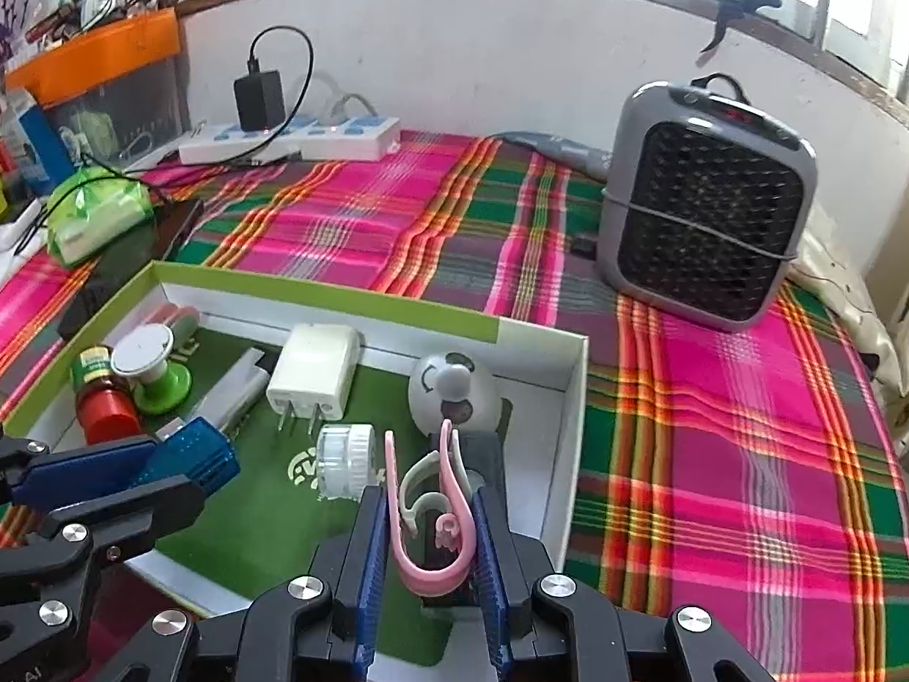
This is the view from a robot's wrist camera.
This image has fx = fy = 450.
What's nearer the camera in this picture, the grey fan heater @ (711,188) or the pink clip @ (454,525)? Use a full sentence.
Looking at the grey fan heater @ (711,188) and the pink clip @ (454,525), what sits nearer the lens is the pink clip.
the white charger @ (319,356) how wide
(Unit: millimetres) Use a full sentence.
The true width of the white charger @ (319,356) is 34 mm.
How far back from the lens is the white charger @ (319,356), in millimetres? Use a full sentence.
The distance between the lens and the white charger @ (319,356) is 188 mm.
